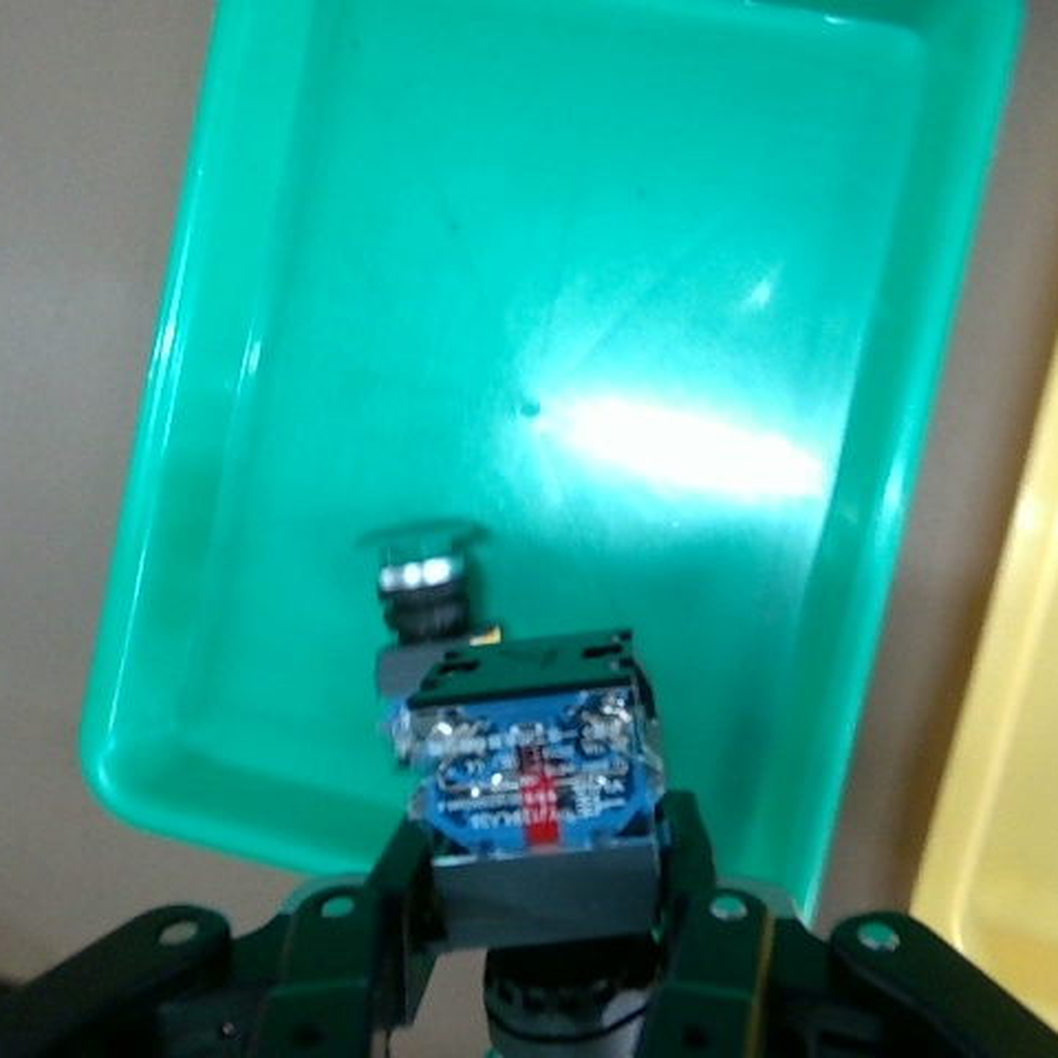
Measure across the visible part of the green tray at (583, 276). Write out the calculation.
True size: about 24.7 cm
Opposite edges: (157, 340), (910, 483)
Apparent size = sqrt((910 - 157)^2 + (483 - 340)^2) = 766 px
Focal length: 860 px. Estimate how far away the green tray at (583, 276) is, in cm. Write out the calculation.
Depth = focal length * true size / apparent size = 860 * 24.7 / 766 = 27.7 cm
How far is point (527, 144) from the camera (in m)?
0.291
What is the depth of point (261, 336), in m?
0.303
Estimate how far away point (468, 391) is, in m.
0.295
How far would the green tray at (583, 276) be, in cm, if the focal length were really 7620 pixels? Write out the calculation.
Depth = focal length * true size / apparent size = 7620 * 24.7 / 766 = 245.7 cm
